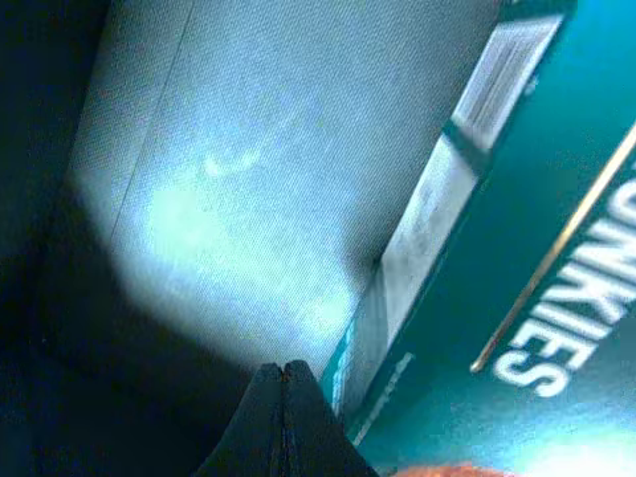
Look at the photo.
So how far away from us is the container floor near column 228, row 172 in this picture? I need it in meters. About 0.115 m
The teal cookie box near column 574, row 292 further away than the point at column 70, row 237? No
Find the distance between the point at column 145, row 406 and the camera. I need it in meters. About 0.150 m
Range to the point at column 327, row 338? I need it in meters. About 0.131 m
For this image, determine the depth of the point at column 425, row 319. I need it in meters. About 0.073 m
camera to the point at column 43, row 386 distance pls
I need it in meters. About 0.134 m
